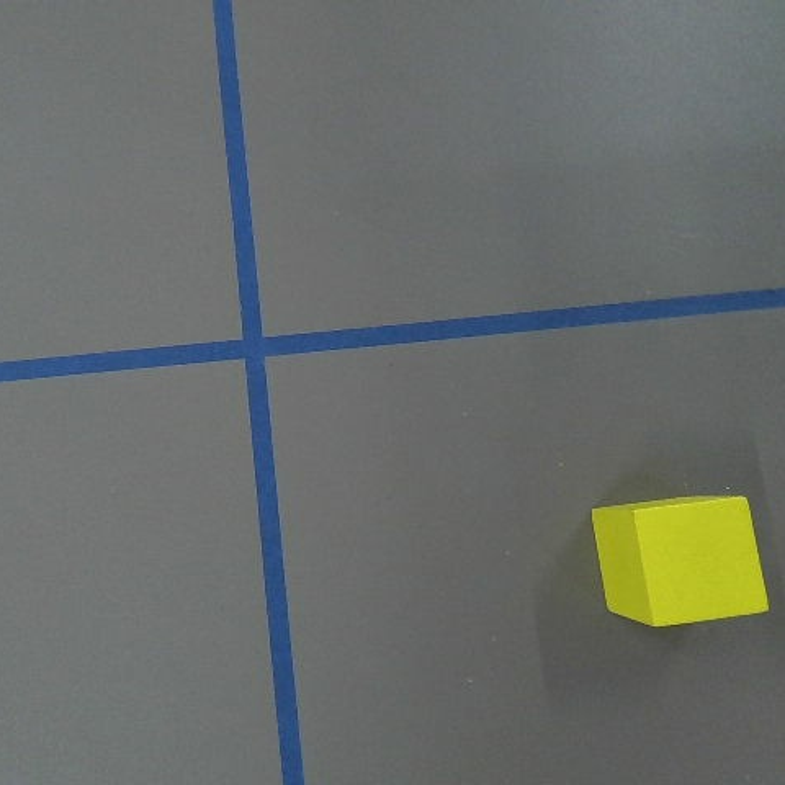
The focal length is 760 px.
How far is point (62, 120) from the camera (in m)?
0.40
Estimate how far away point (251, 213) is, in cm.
39.5
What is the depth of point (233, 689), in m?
0.36
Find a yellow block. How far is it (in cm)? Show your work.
Pixel: (676, 556)
Edges: (672, 499), (688, 622)
Apparent size = √((688 - 672)² + (622 - 499)²) = 124 px
Actual size ≈ 5.2 cm
Depth = focal length · actual size / apparent size = 760 · 5.2 / 124 = 31.9 cm
